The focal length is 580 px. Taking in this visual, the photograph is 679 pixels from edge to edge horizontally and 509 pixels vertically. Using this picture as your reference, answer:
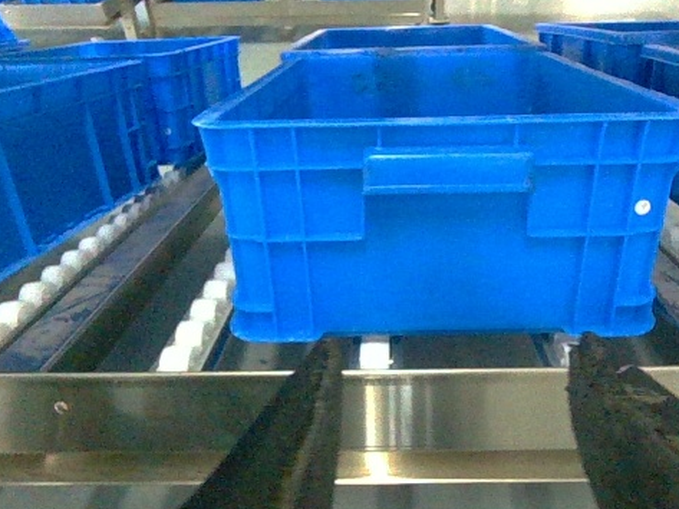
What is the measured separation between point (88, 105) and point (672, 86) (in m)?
0.678

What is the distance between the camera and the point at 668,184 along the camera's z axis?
36.1 centimetres

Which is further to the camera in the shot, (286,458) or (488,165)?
(488,165)

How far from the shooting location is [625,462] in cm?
7.4

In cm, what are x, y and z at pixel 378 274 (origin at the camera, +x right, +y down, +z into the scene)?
(2.7, 1.4, 39.6)

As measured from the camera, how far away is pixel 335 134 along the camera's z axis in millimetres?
355

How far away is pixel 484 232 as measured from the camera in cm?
37.7

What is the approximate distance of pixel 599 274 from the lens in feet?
1.261

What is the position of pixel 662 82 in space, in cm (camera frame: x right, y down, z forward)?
(39.6, -21.2, 67.9)

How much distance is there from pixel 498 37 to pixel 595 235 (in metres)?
0.673

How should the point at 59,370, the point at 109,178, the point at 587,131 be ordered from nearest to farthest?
the point at 587,131 → the point at 59,370 → the point at 109,178

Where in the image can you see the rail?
(461,410)

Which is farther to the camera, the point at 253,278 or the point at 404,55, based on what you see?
the point at 404,55

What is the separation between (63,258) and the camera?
25.36 inches

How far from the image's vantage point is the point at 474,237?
0.379m

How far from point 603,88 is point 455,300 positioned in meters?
0.240

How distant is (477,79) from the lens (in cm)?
74.7

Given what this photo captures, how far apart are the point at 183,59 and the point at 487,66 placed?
453 mm
